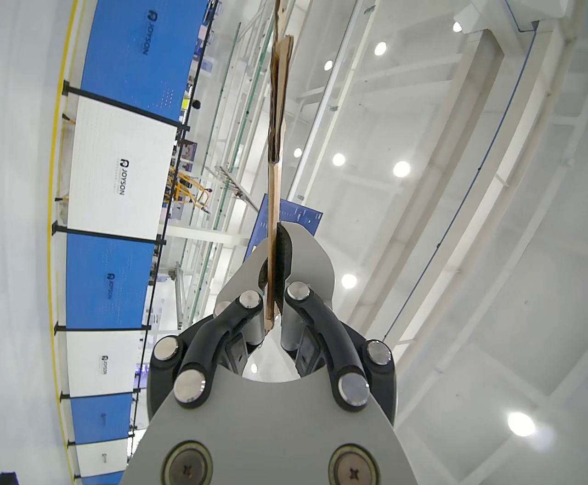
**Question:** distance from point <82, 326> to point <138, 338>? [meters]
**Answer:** About 0.70 meters, straight-line.

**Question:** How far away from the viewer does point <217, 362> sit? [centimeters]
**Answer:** 7 centimeters, roughly.

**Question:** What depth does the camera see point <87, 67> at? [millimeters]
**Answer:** It's 1899 millimeters away.

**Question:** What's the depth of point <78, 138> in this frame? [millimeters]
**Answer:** 2095 millimeters.

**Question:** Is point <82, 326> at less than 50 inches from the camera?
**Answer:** No

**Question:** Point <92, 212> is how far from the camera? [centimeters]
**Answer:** 240 centimeters.

